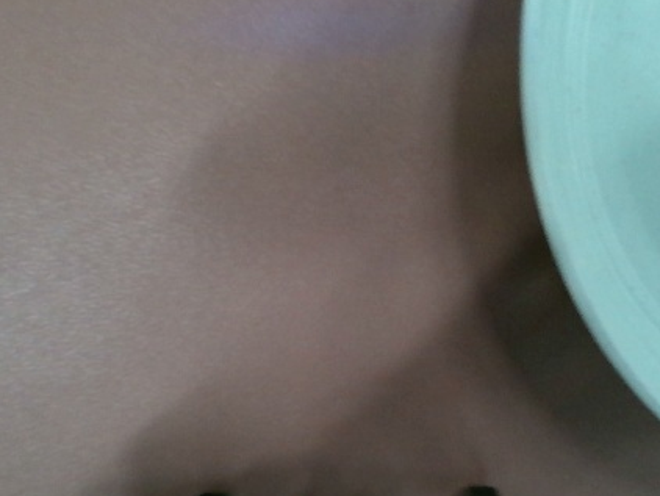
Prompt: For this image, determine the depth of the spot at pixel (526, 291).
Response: The spot at pixel (526, 291) sits about 5.6 in away.

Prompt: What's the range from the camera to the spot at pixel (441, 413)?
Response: It's 5.7 in away.

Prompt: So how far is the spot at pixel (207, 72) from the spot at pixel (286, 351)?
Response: About 2.5 in.

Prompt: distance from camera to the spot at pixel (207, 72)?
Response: 5.4 in or so.

